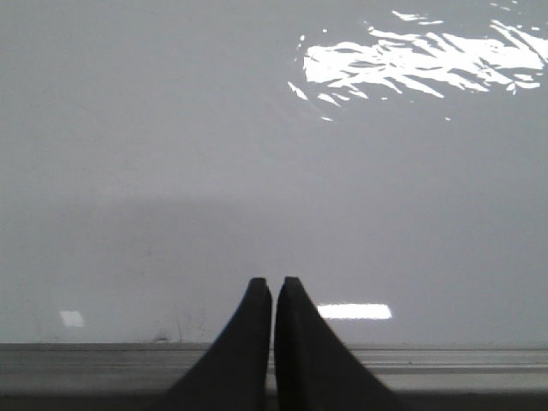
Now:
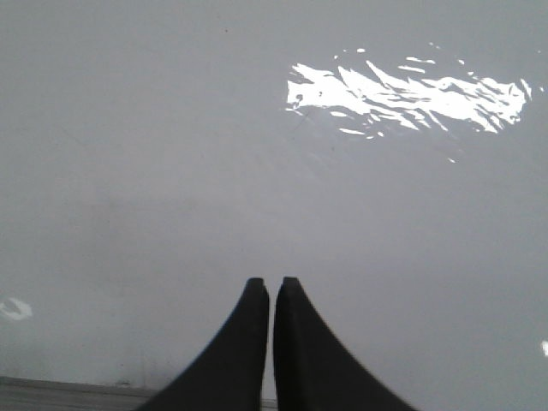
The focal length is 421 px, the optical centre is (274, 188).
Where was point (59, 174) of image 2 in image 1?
[76, 148]
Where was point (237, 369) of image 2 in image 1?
on the gripper
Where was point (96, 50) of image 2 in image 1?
[96, 25]
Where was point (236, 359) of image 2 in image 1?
on the gripper
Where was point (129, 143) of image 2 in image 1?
[138, 111]
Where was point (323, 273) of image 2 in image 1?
[345, 214]
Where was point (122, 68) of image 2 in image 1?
[122, 39]
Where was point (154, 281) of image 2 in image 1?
[179, 240]
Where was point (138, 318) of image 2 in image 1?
[167, 276]
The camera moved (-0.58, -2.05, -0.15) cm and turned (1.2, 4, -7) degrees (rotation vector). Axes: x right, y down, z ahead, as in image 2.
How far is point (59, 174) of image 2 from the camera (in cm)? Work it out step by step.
Match in image 1: (76, 148)
Lens distortion: small
Without the rotation = (76, 148) rotated by (-1.2, -4, 7) degrees = (46, 129)
Parallax in y = 129 - 174 = -45 px
Pixels from centre = 129 - 188 = -59 px
Depth = (focal length * move down - pixels from centre * move ahead) / parallax = (421 * (-2.05) - (-59) * (-0.15)) / (-45) = (-863.05 - 8.85) / (-45) = -871.9 / (-45) = 19.4 cm
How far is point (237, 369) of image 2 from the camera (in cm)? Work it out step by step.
Match in image 1: it moves with the camera, so can't triangulate
Depth by eye ~ 7.1 cm
